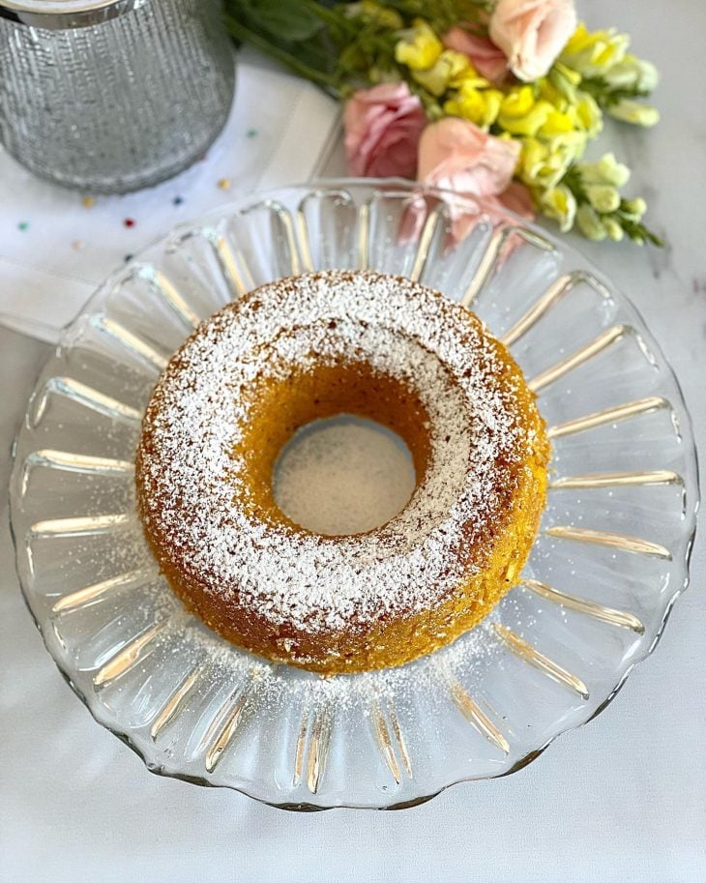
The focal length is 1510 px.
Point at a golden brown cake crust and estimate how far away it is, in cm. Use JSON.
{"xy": [328, 378], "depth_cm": 78.0}
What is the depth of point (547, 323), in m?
0.815
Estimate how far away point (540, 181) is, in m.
0.841
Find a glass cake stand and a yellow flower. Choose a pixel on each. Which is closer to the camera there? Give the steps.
Glass cake stand: at (426, 697), depth ≈ 73.3 cm
Yellow flower: at (448, 73), depth ≈ 84.4 cm
Comparison: 73.3 < 84.4
Closer to the camera: glass cake stand
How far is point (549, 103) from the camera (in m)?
0.847
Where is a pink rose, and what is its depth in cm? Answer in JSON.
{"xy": [472, 170], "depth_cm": 83.4}
